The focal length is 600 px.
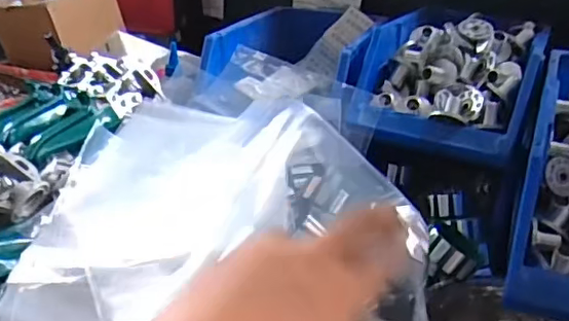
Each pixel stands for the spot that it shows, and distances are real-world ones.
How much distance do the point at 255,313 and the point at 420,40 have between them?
629mm

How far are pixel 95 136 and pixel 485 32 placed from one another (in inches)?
19.63

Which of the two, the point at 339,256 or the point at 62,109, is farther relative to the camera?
the point at 62,109

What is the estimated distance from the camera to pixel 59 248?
0.54 meters

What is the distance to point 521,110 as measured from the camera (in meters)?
0.64

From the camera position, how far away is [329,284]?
264 mm

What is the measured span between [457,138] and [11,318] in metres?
0.47

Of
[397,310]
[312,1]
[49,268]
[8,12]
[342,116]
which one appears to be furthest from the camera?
[312,1]

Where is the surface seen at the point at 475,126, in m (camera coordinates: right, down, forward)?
(0.217, -0.039, 0.677)

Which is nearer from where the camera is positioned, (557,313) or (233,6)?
(557,313)

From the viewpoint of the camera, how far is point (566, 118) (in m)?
0.70

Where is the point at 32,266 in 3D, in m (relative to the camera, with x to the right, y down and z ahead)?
(-0.215, 0.091, 0.511)

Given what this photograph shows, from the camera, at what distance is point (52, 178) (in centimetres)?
62.1

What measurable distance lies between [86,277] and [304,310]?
292 millimetres

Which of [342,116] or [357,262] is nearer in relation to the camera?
[357,262]

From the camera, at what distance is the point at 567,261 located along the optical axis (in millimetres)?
592

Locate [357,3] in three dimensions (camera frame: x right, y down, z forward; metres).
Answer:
(0.124, -0.264, 1.010)

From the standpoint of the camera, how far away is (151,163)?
0.64 metres

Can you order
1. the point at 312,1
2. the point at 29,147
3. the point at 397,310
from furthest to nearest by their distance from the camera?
the point at 312,1
the point at 29,147
the point at 397,310

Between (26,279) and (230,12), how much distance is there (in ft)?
2.47

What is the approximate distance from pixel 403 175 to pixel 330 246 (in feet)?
1.68

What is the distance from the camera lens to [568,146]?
0.68 m

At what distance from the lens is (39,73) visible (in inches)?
38.16
